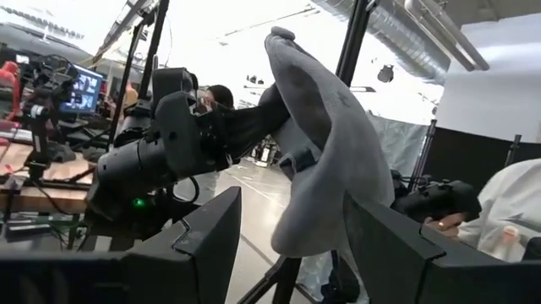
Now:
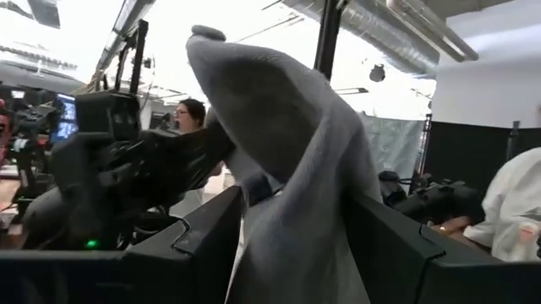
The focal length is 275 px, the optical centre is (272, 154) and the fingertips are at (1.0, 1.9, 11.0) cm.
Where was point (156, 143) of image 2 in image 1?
[223, 113]
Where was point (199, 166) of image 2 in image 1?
[251, 138]
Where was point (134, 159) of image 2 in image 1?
[207, 123]
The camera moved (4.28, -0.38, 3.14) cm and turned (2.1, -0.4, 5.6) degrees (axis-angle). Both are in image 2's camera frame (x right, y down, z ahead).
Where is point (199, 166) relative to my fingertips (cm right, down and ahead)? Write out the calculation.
In image 1: (251, 138)
Lens distortion: small
With the camera's turn undone = (251, 138) rotated by (-2.1, 0.4, -5.6) degrees = (252, 150)
Parallax in x = 252 - 199 = 53 px
Pixels from centre = 252 - 272 = -20 px
Depth = (focal length * move right - pixels from centre * move ahead) / parallax = (275 * 4.28 - (-20) * 3.14) / 53 = (1177 - (-62.8)) / 53 = 1239.8 / 53 = 23.4 cm
Right of the camera = (x - centre x) * depth / focal length = (199 - 272) * 23.4 / 275 = -6.2 cm
Down from the camera = (y - centre y) * depth / focal length = (166 - 154) * 23.4 / 275 = 1.0 cm
From the fingertips = (right, down, depth) - fingertips = (-6.2, 1.0, 23.4) - (1.0, 1.9, 11.0) = (-7.2, -0.9, 12.4) cm
Between the fingers? no
